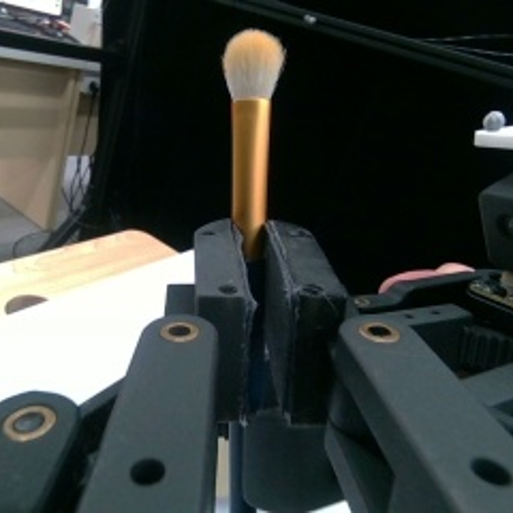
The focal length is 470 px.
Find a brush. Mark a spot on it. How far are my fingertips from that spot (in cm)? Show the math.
Where the fingertips would meet: pixel (244, 264), depth ≈ 11.2 cm
Brush: pixel (255, 52), depth ≈ 10.9 cm
Forward = object depth − fingertip depth = 10.9 − 11.2 = -0.3 cm
Right of the fingertips ≈ 0.3 cm
Down from the fingertips ≈ -5.0 cm
Distance = √(forward² + right² + down²) = √((-0.3)² + 0.3² + (-5.0)²) = 5.0 cm
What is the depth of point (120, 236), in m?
0.65
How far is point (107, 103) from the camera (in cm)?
145.0
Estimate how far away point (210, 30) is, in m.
1.26
